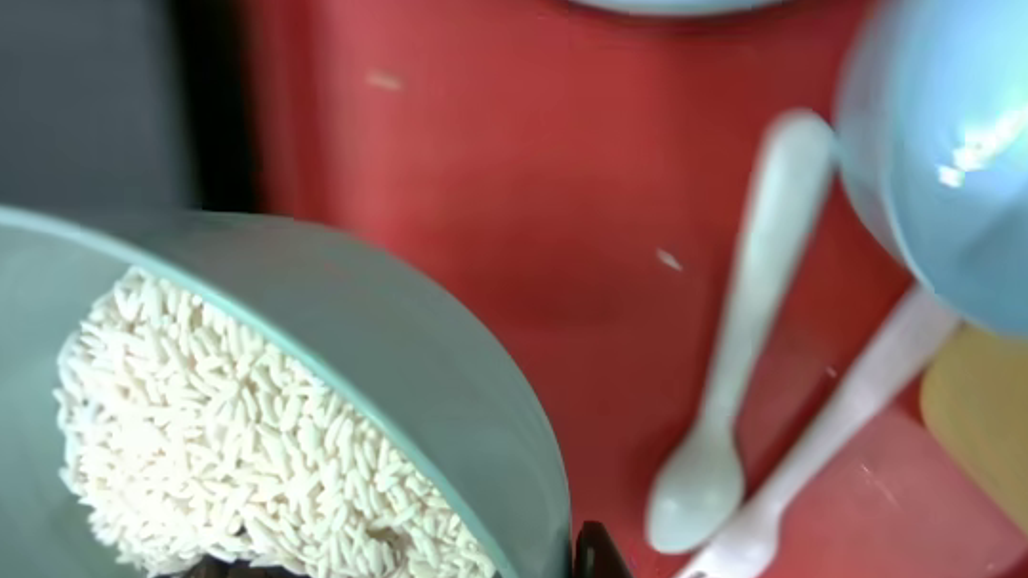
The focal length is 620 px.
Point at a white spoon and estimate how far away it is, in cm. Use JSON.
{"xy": [697, 485], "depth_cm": 21.9}
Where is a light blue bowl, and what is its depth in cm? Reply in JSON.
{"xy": [1007, 121], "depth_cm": 17.6}
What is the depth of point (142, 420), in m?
0.102
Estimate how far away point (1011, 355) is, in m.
0.177
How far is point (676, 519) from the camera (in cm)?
22.3
